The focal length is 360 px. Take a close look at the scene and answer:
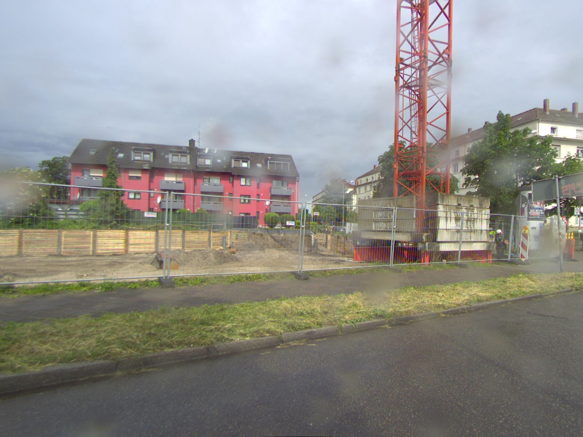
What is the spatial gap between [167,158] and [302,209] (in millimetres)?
50801

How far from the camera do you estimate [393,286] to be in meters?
7.82

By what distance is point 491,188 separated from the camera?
24543mm

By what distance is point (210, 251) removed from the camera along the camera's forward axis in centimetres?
3180

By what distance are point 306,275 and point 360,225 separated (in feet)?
32.1

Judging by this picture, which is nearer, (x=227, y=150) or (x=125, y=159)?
(x=125, y=159)

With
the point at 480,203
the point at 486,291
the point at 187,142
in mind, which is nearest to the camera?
the point at 486,291

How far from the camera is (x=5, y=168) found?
118ft

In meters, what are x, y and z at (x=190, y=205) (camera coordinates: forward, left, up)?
(56.35, 15.64, 1.88)

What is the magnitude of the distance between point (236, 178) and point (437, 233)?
45645 mm

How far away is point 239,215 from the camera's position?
47874 millimetres

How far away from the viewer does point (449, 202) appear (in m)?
15.9

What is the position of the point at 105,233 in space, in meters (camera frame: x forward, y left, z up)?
(38.15, 19.44, -1.54)

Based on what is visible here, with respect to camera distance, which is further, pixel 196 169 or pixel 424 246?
pixel 196 169

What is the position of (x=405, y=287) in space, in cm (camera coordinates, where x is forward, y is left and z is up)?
(778, -250, -146)

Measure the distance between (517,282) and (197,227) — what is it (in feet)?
124

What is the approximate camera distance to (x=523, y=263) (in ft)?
45.0

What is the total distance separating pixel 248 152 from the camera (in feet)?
211

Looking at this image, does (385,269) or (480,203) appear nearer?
(385,269)

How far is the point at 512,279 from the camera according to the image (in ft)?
31.1

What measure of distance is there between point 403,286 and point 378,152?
106 ft

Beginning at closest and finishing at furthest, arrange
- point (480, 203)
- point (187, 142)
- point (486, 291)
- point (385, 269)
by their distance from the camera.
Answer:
point (486, 291)
point (385, 269)
point (480, 203)
point (187, 142)

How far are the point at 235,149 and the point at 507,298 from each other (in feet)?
196
